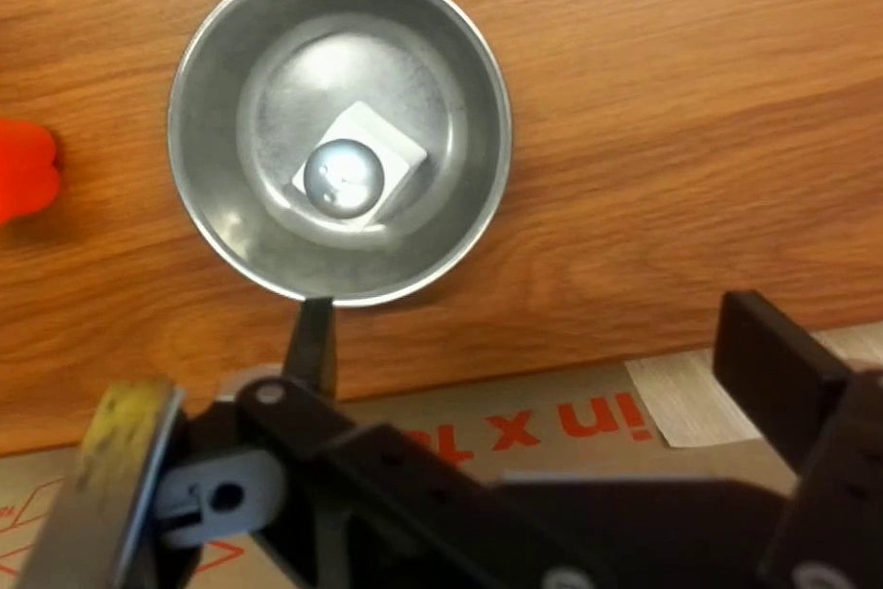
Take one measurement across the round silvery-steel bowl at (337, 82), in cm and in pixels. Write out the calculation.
Physical size ≈ 12.0 cm
Edge pixels: (170, 104), (509, 158)
Size in the image = √((509 - 170)² + (158 - 104)²) = 343 px
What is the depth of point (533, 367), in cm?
30.3
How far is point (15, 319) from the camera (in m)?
0.316
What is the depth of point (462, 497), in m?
0.086
